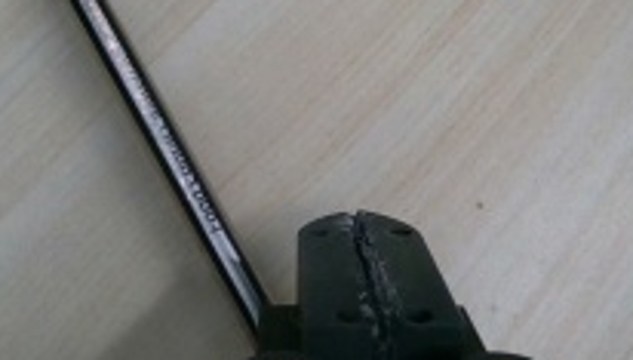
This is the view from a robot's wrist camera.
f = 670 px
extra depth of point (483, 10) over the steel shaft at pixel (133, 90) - 2.1 centimeters
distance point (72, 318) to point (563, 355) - 9.0 centimeters
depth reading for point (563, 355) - 12.5 centimeters
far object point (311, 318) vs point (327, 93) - Point (327, 93)
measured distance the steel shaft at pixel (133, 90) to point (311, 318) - 6.3 centimeters
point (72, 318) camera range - 11.0 centimeters
